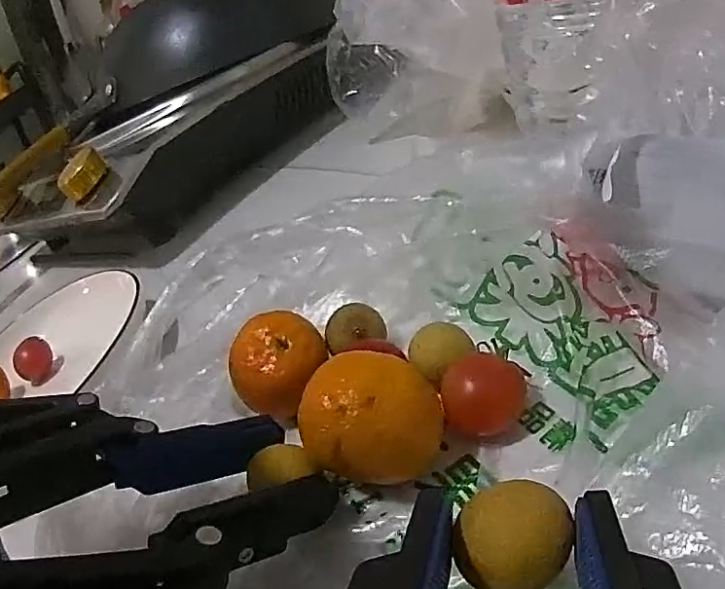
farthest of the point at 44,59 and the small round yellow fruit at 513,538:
The point at 44,59
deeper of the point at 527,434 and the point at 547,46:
The point at 547,46
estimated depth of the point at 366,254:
26.7cm
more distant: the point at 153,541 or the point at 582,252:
The point at 582,252
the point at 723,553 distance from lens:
10.5cm
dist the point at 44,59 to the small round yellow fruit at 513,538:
130.5cm
